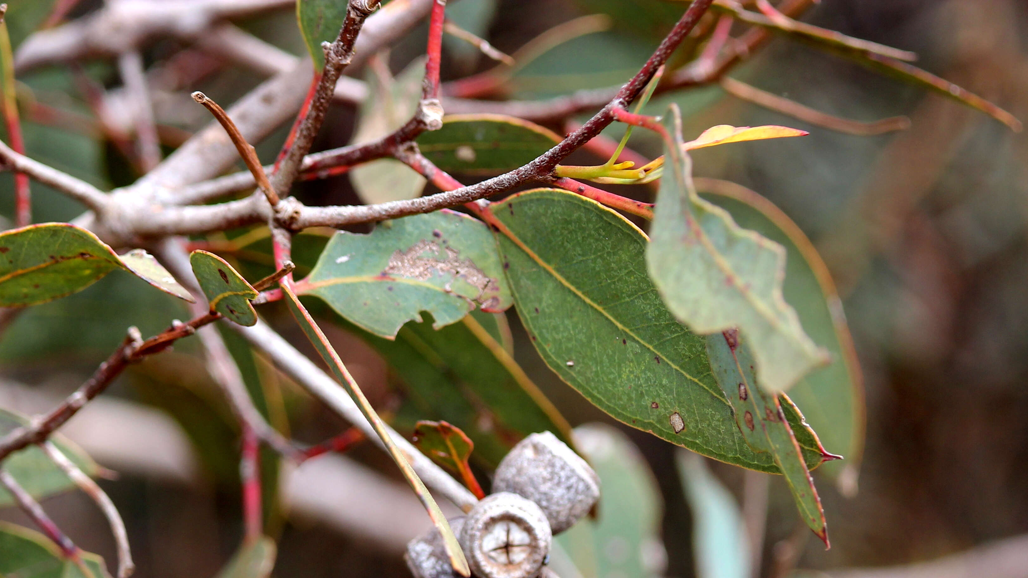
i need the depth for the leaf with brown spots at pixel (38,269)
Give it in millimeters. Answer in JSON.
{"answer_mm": 155}

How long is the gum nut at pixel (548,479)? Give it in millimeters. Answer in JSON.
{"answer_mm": 12}

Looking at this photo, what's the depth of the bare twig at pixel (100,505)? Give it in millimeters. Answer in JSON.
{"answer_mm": 170}

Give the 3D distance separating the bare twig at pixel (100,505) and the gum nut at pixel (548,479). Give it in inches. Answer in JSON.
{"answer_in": 2.5}

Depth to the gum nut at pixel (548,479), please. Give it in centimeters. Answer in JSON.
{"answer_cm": 14.8}

